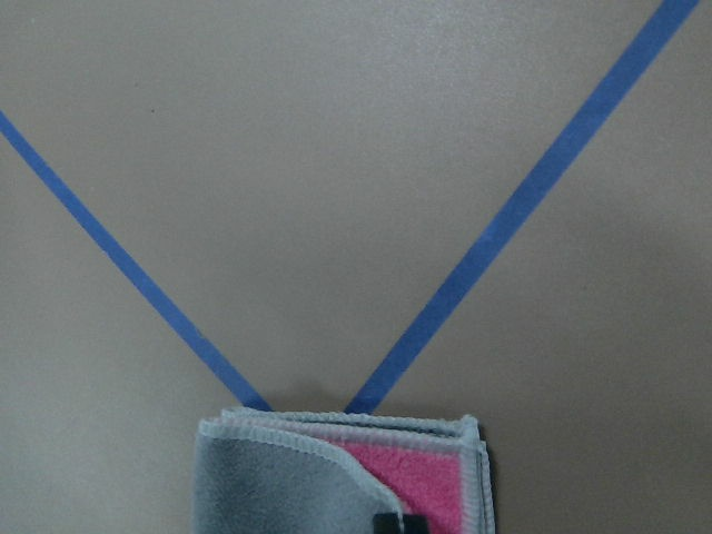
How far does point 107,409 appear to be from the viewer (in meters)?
0.281

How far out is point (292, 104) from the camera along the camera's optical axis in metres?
0.242

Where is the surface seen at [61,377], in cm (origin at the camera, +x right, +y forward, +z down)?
(-17.1, 29.7, 6.5)

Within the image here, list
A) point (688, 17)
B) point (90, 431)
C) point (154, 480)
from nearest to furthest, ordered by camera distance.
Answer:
point (688, 17), point (154, 480), point (90, 431)

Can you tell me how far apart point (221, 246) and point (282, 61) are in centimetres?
9.4

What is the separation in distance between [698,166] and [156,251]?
0.244 meters

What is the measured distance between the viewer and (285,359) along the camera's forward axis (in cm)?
23.6

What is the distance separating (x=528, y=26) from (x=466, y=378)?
0.139 meters

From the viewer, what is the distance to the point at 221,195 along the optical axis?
0.841ft

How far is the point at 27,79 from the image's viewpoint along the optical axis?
1.065 ft

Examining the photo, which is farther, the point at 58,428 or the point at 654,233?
the point at 58,428

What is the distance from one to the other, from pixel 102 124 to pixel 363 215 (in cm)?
17.5

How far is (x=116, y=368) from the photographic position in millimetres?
280

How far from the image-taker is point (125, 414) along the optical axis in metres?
0.275

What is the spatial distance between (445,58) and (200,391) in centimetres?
19.2

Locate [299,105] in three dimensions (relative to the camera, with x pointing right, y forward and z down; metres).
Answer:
(-0.026, 0.240, -0.075)

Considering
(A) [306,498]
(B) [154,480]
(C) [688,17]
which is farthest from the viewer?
(B) [154,480]

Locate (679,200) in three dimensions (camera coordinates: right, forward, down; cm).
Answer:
(11.1, 17.5, -2.2)

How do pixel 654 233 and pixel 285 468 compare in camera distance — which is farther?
pixel 285 468

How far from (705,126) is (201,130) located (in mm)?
219

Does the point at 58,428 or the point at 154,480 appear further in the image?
the point at 58,428

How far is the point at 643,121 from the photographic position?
0.181 metres

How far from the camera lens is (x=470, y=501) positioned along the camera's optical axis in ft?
0.619
